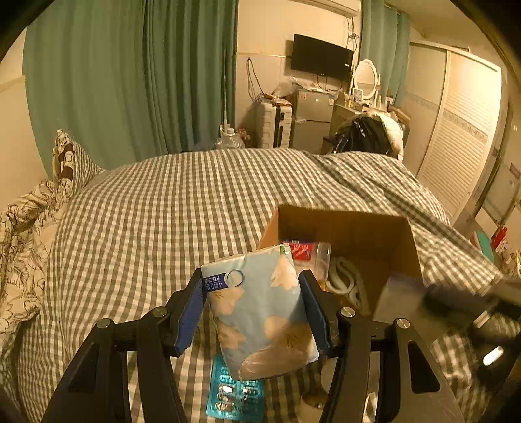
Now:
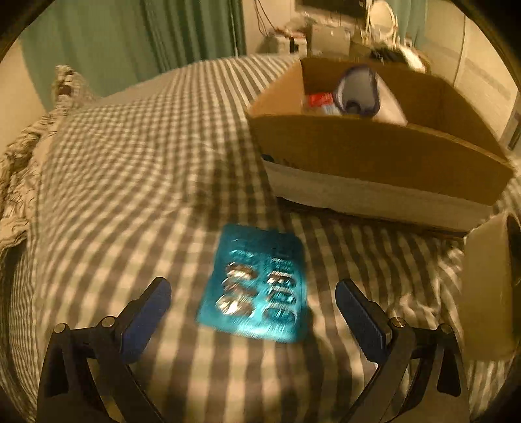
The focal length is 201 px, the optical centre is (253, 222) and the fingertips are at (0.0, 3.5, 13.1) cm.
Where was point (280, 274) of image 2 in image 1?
[248, 388]
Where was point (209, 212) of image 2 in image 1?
[203, 345]
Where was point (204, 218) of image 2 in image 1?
[201, 350]
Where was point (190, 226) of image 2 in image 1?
[193, 357]
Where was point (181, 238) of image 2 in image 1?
[189, 366]
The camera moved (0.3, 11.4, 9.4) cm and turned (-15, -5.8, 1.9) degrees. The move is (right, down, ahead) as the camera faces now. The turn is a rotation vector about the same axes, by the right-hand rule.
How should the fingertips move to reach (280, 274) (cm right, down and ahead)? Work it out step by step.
Same point in image 1: (248, 388)
Lens distortion: too large to triangulate
Depth ≈ 13.9 cm
Right of the camera = (x - centre x) × depth / focal length = (280 - 253) × 13.9 / 201 = 1.9 cm
Down from the camera = (y - centre y) × depth / focal length = (274 - 222) × 13.9 / 201 = 3.6 cm
Offset = (right, down, depth) - fingertips = (1.9, 3.6, 13.9) - (0.0, 3.5, 13.1) = (1.9, 0.1, 0.8) cm
If I closed now, would that point be between the fingertips? maybe
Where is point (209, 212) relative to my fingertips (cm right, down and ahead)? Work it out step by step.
Same point in image 1: (203, 345)
Lens distortion: too large to triangulate
Depth ≈ 18.7 cm
Right of the camera = (x - centre x) × depth / focal length = (209 - 253) × 18.7 / 201 = -4.1 cm
Down from the camera = (y - centre y) × depth / focal length = (212 - 222) × 18.7 / 201 = -0.9 cm
Offset = (right, down, depth) - fingertips = (-4.1, -0.9, 18.7) - (0.0, 3.5, 13.1) = (-4.1, -4.4, 5.6) cm
If I closed now, would that point be between the fingertips? no
